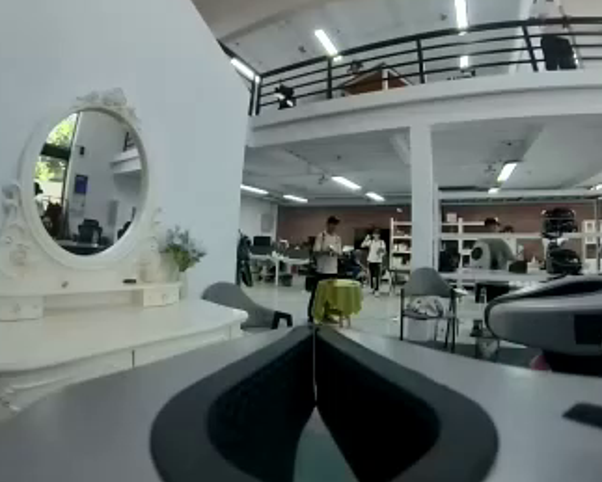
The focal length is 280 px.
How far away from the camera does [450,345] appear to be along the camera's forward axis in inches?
98.83

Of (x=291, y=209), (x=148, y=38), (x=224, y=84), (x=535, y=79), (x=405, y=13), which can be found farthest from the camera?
(x=291, y=209)

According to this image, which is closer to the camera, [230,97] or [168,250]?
[168,250]

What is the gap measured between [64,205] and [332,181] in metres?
4.549

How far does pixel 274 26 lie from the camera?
387.2cm

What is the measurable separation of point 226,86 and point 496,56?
10.930 feet

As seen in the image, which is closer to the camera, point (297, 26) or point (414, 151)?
point (414, 151)

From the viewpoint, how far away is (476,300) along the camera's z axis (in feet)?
9.734

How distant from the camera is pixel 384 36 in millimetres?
4080

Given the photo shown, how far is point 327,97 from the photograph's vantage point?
10.616 ft

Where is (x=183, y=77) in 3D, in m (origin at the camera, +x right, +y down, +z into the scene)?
(-0.558, -0.744, 1.118)

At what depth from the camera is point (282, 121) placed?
10.824 ft

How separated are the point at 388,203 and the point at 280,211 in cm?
222.8

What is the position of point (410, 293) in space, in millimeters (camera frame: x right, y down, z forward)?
(1021, 509, 2556)

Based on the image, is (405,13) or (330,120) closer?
(330,120)

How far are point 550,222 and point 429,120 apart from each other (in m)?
1.636

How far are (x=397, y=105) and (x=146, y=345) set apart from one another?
306.1 centimetres

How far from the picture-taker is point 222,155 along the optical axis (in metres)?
1.444

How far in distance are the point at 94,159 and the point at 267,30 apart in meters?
4.472

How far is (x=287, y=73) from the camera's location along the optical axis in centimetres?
349.8

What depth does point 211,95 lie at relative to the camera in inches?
51.16

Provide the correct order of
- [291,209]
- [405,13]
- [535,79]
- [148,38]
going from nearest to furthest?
[148,38], [535,79], [405,13], [291,209]

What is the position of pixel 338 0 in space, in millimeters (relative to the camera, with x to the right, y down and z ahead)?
(511, -3396, 3104)
